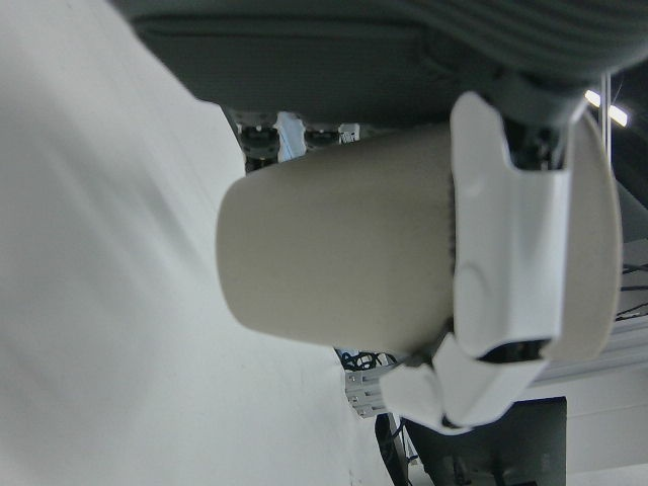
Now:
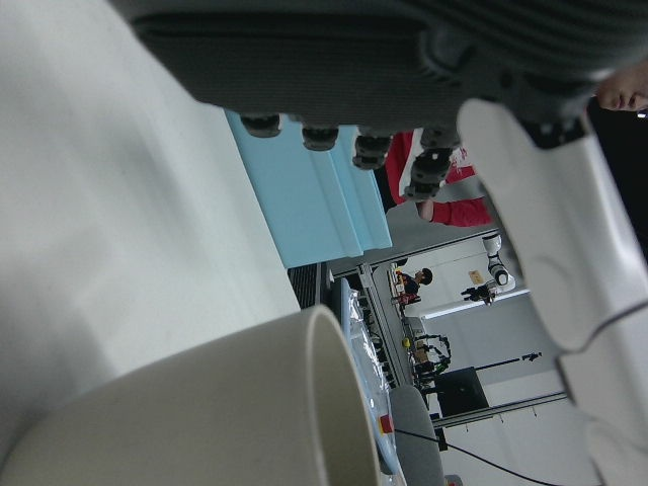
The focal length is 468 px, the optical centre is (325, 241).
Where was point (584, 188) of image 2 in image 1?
moved
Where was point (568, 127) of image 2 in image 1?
on the gripper
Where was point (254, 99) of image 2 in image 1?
on the gripper
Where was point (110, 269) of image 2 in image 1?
out of view
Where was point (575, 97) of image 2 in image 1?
on the gripper
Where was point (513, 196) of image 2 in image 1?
moved
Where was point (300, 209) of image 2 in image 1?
out of view
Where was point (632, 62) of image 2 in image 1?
on the gripper
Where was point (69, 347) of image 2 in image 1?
out of view
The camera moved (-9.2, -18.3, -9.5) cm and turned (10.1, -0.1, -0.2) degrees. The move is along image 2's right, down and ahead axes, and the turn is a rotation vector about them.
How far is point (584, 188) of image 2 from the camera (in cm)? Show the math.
Same point in image 1: it moved, so can't triangulate
Depth ≈ 7.2 cm
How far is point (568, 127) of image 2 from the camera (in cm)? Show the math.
Same point in image 1: it moves with the camera, so can't triangulate
Depth ≈ 7.2 cm
